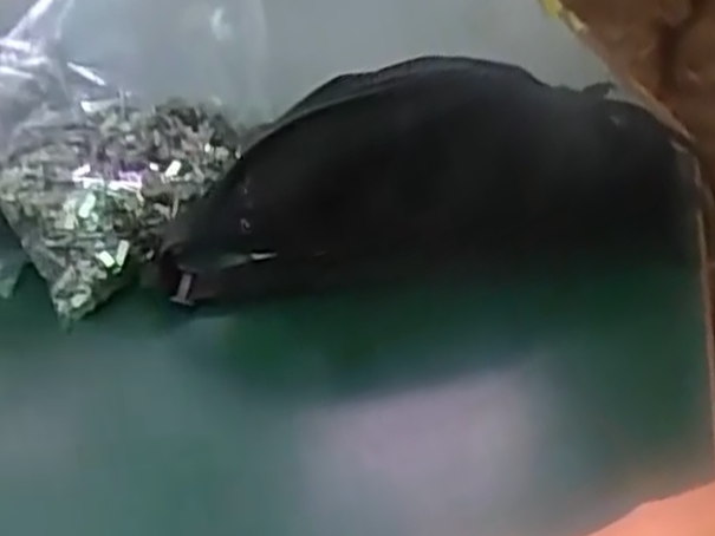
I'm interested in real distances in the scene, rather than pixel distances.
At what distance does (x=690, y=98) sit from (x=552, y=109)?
2.719 feet

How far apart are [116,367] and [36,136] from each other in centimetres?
15.6

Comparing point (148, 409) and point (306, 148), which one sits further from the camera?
point (148, 409)

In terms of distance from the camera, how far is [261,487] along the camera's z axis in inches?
20.85

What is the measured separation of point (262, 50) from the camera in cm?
68.1

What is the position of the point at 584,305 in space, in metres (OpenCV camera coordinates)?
(0.139, 0.023, 0.540)

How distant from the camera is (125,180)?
54.2 centimetres

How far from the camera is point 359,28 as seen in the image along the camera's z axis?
777mm

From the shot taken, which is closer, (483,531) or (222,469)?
(222,469)

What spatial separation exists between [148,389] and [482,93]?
0.253 m

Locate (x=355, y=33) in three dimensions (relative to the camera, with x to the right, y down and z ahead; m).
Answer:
(-0.002, -0.205, 0.780)

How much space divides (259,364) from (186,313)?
0.165 feet

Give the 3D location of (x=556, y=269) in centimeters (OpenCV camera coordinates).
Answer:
(11.8, 0.1, 52.6)

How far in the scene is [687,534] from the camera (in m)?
0.300

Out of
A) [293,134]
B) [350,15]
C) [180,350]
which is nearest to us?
[293,134]

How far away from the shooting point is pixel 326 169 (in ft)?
1.549

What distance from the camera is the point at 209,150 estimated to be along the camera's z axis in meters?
0.600

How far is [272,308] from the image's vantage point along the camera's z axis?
0.511m

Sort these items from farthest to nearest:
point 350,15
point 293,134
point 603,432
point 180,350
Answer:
1. point 350,15
2. point 603,432
3. point 180,350
4. point 293,134

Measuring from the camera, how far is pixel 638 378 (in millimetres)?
568

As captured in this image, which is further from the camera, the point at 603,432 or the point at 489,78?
the point at 603,432

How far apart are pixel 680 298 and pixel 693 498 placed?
255 mm

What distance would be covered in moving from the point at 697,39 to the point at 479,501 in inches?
33.83
